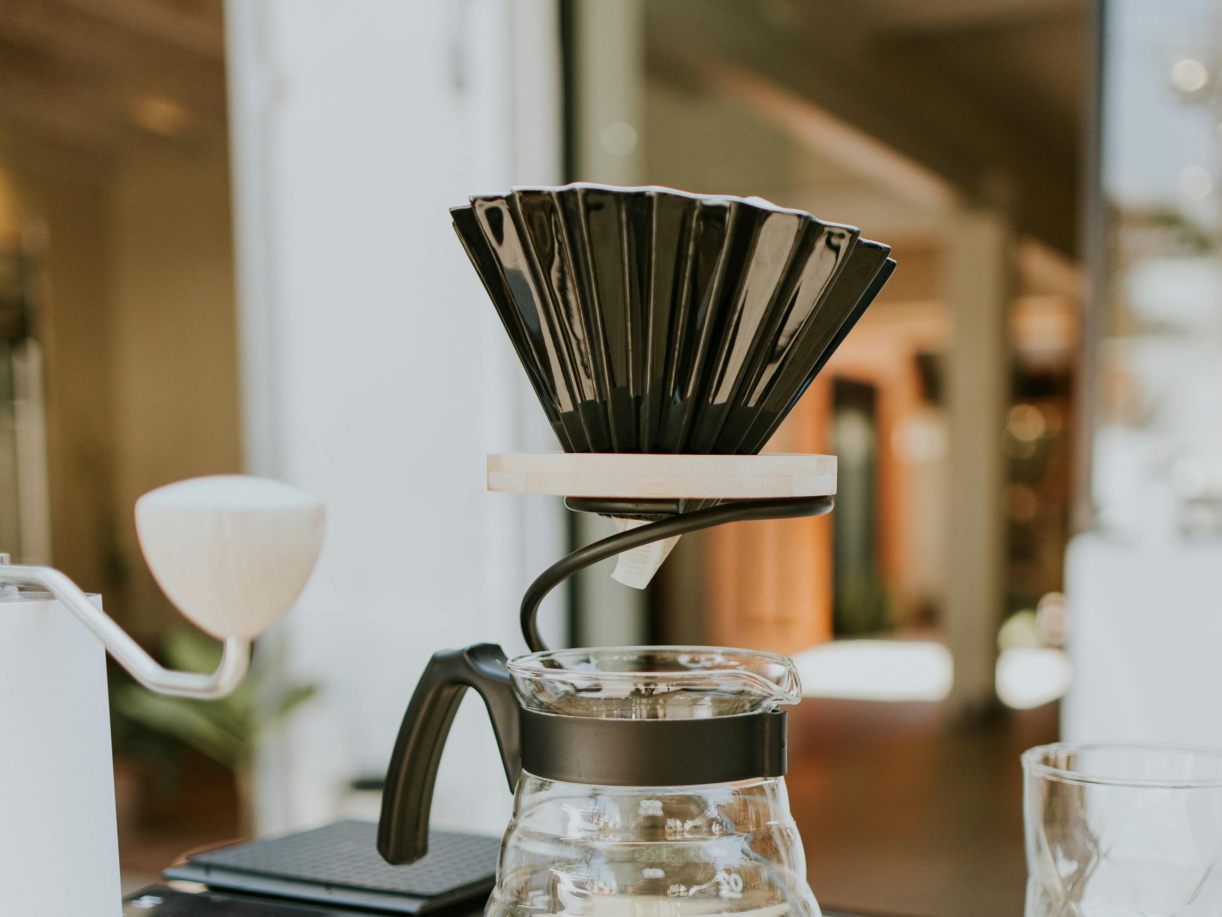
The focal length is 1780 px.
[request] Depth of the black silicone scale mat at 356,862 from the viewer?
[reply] 66.8 cm, roughly.
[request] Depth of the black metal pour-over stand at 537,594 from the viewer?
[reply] 52.9 cm, roughly.
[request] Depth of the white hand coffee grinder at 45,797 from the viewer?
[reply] 47.1 cm, roughly.
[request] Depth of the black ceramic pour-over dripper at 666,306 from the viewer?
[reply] 48.9 cm, roughly.
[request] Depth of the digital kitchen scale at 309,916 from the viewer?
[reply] 61.5 cm, roughly.
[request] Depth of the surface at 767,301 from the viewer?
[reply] 49.8 cm, roughly.
